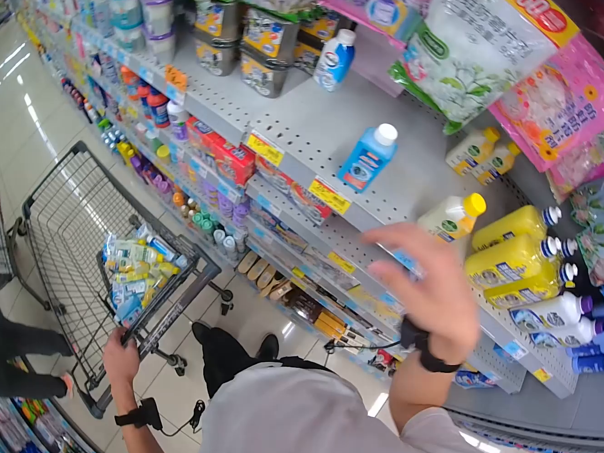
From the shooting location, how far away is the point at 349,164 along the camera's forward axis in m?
0.45

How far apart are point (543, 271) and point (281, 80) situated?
0.65 m

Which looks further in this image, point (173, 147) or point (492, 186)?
point (173, 147)

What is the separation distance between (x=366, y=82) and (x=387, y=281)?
0.54 meters

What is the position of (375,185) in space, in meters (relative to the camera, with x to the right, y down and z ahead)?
(0.136, -0.076, 0.506)

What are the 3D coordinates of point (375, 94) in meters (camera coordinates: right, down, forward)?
(0.173, -0.322, 0.610)

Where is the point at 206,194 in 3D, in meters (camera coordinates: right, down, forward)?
(-0.395, -0.131, 1.100)

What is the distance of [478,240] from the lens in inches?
19.40

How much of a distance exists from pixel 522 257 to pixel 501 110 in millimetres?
235

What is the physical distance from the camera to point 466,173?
56.5 centimetres

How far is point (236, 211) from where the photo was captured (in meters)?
1.04

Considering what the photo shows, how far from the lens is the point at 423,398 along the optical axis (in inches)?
12.89

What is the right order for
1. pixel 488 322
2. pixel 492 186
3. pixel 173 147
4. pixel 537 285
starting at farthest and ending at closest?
pixel 173 147
pixel 492 186
pixel 488 322
pixel 537 285

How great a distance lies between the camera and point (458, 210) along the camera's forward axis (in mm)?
382

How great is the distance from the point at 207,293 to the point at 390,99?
129.3cm

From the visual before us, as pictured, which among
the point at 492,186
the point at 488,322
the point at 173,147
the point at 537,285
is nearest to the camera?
the point at 537,285

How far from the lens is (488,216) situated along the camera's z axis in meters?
0.56

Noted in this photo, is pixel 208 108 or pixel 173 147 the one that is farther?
pixel 173 147

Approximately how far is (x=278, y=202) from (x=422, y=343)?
0.52 meters

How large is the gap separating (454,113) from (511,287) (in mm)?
328

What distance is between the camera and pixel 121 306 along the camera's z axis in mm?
945

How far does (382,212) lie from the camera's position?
1.603 feet
